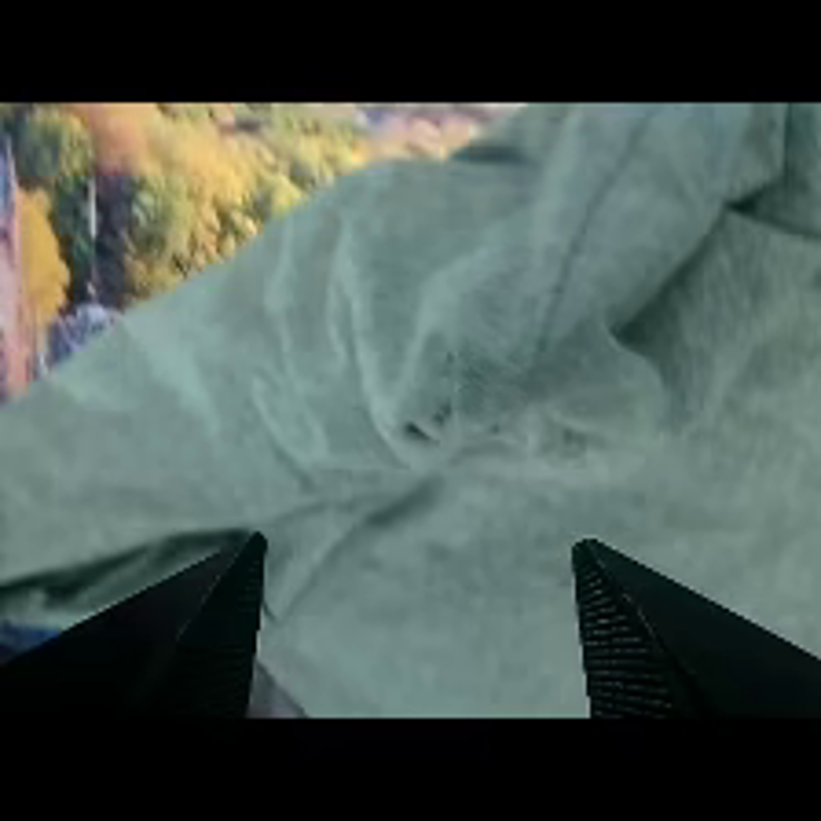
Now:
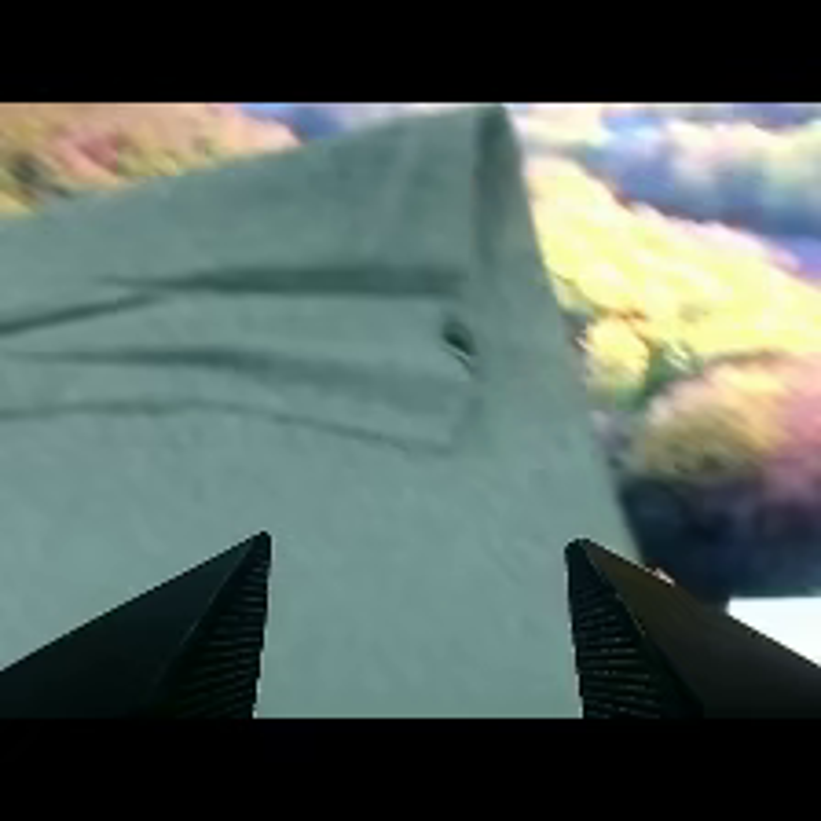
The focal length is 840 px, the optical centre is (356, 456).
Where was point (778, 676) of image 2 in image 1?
on the gripper
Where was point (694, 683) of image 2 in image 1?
on the gripper
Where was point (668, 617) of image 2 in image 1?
on the gripper
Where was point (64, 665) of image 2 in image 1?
on the gripper
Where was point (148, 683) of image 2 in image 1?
on the gripper
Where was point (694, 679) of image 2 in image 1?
on the gripper
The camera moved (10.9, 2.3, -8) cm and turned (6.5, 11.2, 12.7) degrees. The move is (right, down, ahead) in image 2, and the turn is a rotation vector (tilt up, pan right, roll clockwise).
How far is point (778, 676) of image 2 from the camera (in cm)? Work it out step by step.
Match in image 1: it moves with the camera, so can't triangulate
Depth: about 11.3 cm
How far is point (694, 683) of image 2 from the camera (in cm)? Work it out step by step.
Match in image 1: it moves with the camera, so can't triangulate
Depth: about 12.1 cm
